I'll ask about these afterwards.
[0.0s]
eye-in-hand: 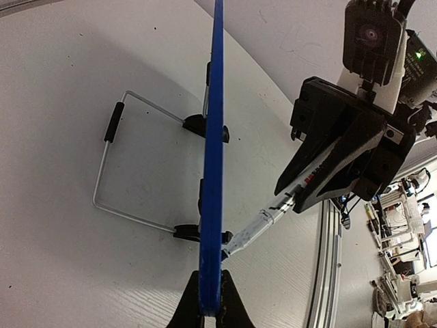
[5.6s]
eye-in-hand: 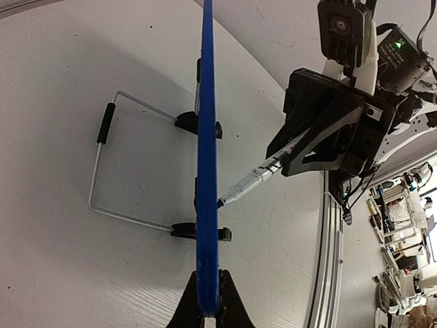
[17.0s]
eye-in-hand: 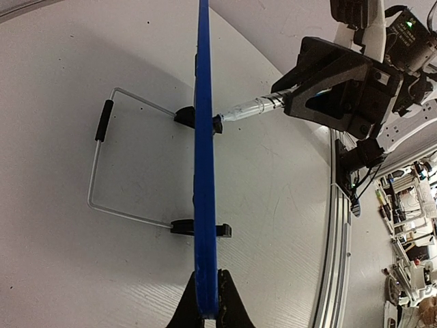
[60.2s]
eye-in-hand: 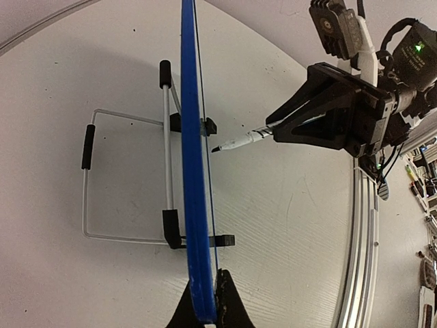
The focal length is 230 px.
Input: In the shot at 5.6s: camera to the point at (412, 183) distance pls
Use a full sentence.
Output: The z-distance from the camera to the point at (412, 183) is 226.3 centimeters.
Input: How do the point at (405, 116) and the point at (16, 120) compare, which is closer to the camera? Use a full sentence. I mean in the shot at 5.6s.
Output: In the comparison between the point at (405, 116) and the point at (16, 120), the closer to the camera is the point at (16, 120).
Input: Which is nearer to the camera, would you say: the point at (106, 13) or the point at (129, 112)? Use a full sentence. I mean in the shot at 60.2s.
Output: Weighing the point at (106, 13) against the point at (129, 112) for camera distance, the nearer is the point at (129, 112).
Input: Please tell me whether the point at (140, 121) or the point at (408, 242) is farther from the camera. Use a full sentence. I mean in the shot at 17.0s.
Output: When the point at (140, 121) and the point at (408, 242) are compared by camera distance, the farther is the point at (408, 242).
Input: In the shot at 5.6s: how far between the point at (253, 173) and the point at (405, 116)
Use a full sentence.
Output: The distance separating the point at (253, 173) and the point at (405, 116) is roughly 27.4 centimeters.
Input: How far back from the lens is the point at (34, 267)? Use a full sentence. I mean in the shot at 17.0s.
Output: The distance between the camera and the point at (34, 267) comes out to 15.4 centimeters.
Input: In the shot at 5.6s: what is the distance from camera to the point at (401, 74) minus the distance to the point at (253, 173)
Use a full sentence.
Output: Subtracting the depth of the point at (253, 173) from that of the point at (401, 74) gives 3.4 centimeters.
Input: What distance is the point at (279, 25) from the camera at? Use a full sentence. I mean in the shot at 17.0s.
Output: The z-distance from the camera to the point at (279, 25) is 58.5 centimeters.
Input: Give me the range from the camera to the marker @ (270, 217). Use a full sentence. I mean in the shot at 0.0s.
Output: The marker @ (270, 217) appears at a camera distance of 11.2 centimeters.
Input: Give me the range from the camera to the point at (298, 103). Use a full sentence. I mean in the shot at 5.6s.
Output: The distance between the lens and the point at (298, 103) is 17.2 centimeters.
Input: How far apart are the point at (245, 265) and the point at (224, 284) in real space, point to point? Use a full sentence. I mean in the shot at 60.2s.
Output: The point at (224, 284) lies at a distance from the point at (245, 265) of about 22.3 centimeters.
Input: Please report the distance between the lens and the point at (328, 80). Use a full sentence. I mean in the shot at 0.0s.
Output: From where the picture was taken, the point at (328, 80) is about 64.5 centimeters away.
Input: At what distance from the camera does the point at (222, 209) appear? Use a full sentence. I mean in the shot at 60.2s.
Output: The picture puts the point at (222, 209) at a depth of 30.2 centimeters.
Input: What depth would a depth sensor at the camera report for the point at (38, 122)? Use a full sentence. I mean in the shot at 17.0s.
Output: Along the camera's viewing axis, the point at (38, 122) is 20.8 centimeters out.
